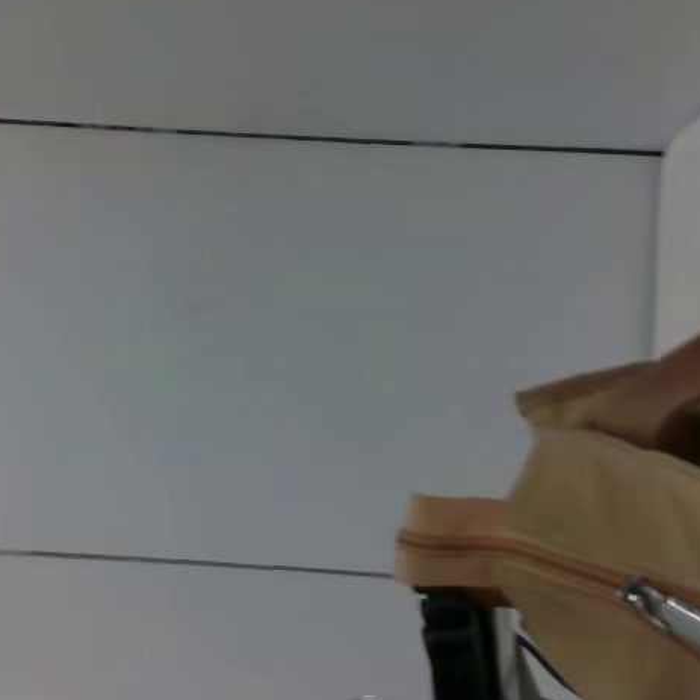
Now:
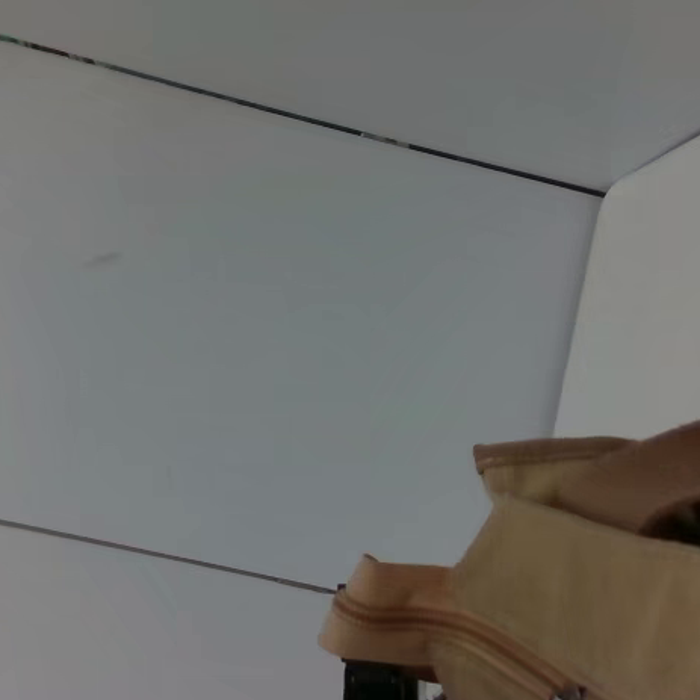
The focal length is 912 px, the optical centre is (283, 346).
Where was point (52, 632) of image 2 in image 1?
[209, 655]
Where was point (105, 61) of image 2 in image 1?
[168, 127]
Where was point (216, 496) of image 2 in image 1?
[339, 506]
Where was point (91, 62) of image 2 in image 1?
[157, 131]
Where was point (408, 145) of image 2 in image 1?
[461, 145]
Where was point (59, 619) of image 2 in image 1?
[214, 641]
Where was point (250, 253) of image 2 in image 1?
[330, 274]
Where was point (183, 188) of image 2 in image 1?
[259, 226]
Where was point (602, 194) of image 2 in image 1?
[660, 153]
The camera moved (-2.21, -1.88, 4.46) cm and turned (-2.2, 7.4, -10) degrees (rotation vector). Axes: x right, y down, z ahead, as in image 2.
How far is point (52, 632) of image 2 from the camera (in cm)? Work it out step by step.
In image 1: (209, 655)
Lens distortion: small
Corrected for the turn = (209, 655) rotated by (2.2, -7.4, 10) degrees = (40, 595)
Disparity in y = 595 − 632 = -37 px
Pixels from centre = 595 − 346 = 249 px
Depth = (focal length × move down − pixels from centre × move ahead) / disparity = (912 × (-1.88) − 249 × 4.46) / (-37) = (-1714.56 − 1110.54) / (-37) = -2825.1 / (-37) = 76.4 cm
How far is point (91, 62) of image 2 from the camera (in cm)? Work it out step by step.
In image 1: (157, 131)
Lens distortion: small
Corrected for the turn = (157, 131) rotated by (2.2, -7.4, 10) degrees = (77, 58)
Disparity in x = 77 − 91 = -14 px
Pixels from centre = 77 − 283 = -206 px
Depth = (focal length × move right − pixels from centre × move ahead) / disparity = (912 × (-2.21) − (-206) × 4.46) / (-14) = (-2015.52 − (-918.76)) / (-14) = -1096.76 / (-14) = 78.3 cm
